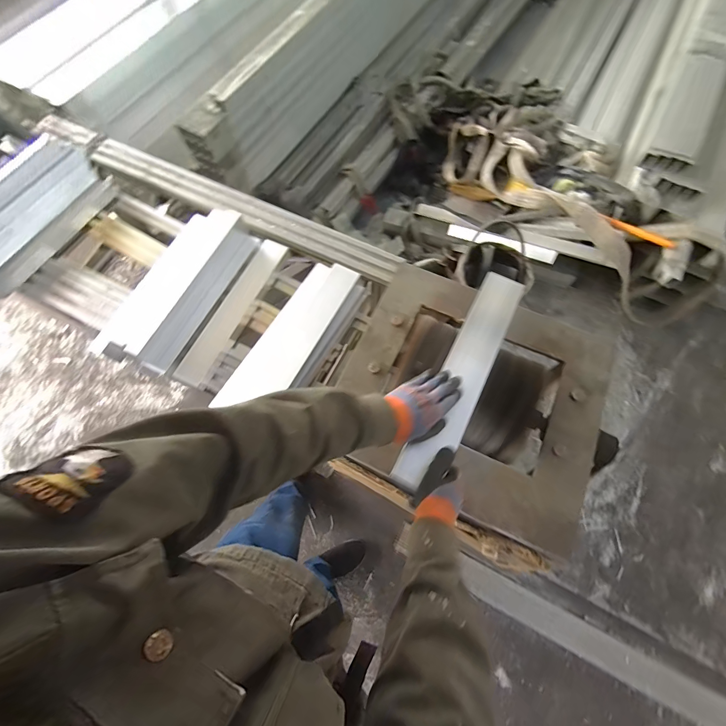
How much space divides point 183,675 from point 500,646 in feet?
4.76

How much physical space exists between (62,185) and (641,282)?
2.25m

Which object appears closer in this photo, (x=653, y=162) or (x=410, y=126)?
(x=653, y=162)

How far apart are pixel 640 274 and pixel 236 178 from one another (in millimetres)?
1887

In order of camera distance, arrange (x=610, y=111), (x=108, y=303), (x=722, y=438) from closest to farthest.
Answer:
(x=108, y=303)
(x=722, y=438)
(x=610, y=111)

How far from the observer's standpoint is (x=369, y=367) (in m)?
0.77

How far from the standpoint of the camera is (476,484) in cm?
66.2

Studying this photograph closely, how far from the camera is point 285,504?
87.9cm

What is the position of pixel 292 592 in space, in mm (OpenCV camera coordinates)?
(-110, 358, 537)

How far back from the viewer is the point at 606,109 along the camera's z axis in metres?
1.84

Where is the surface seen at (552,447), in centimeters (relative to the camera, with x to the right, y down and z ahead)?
(38.9, 17.3, 70.6)

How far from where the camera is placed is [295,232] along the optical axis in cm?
116.9

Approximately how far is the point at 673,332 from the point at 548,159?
100.6 cm

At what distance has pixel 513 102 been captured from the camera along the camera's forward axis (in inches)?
74.79

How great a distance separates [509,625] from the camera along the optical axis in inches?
49.52

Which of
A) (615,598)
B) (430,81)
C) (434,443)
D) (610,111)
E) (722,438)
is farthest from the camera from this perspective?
(430,81)

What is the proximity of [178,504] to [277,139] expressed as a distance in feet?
6.46

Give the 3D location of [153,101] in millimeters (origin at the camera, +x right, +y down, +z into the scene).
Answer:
(-1080, -1350, 1779)

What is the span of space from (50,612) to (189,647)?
3.83 inches

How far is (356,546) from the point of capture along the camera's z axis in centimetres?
137.4

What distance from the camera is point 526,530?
66.5 cm

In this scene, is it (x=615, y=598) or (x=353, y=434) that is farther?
(x=615, y=598)

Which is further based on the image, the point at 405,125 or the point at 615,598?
the point at 405,125
